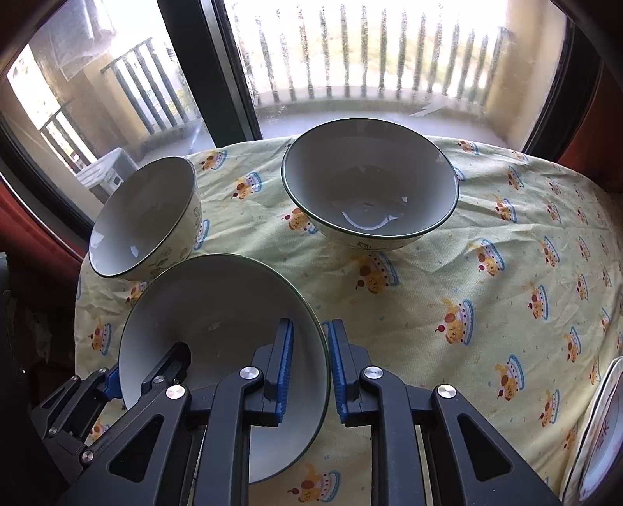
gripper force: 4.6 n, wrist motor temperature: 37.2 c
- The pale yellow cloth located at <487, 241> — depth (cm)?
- About 18.9 cm.
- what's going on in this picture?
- a black robot gripper with blue pads is reaching over a patterned pale yellow cloth with white bowls on it, in front of a window looking onto a railing.
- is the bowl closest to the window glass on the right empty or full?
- it's empty.
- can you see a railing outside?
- yes, there's a railing outside the window.
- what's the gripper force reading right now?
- the gripper force is 4.6 n.
